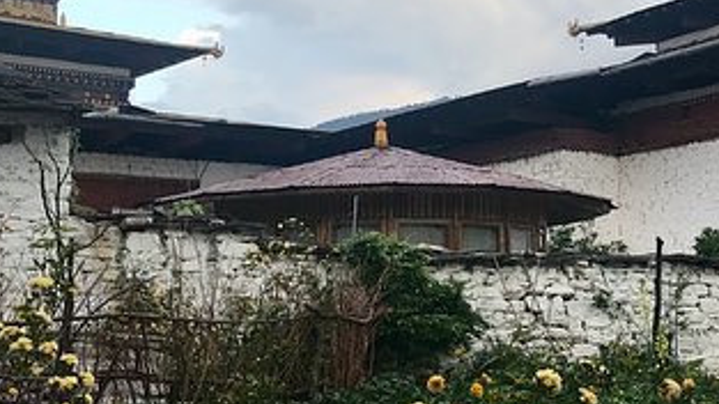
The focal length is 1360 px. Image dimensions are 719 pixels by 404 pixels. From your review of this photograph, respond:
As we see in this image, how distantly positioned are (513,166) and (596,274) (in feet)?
40.1

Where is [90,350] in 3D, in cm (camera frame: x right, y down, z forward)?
(-184, 102, 964)

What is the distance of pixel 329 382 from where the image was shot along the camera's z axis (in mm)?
10165

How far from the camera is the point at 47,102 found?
16.0 m

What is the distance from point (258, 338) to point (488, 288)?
3.46m

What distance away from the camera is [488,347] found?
12.3 m

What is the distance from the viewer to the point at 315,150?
88.4 feet

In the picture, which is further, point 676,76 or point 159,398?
point 676,76

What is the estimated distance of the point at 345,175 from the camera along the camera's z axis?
49.7 feet

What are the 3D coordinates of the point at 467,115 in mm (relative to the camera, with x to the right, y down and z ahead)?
(2088, -1663, 26069)

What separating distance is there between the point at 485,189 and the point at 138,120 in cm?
1101

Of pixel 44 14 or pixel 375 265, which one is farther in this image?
pixel 44 14

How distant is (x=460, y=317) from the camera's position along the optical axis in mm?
11815

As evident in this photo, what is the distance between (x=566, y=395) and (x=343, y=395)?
1.56 m

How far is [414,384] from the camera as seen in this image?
1009cm

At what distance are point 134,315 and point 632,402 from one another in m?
3.24

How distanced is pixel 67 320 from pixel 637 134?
59.6 feet

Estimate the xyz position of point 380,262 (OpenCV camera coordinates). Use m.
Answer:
(0.18, 0.52, 11.68)

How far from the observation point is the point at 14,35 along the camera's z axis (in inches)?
1220

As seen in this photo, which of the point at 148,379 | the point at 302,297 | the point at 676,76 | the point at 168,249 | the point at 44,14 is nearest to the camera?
the point at 148,379

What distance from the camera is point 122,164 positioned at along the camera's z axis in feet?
83.8

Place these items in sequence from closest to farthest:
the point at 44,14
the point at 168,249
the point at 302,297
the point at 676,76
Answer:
the point at 302,297
the point at 168,249
the point at 676,76
the point at 44,14

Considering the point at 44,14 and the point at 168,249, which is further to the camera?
the point at 44,14
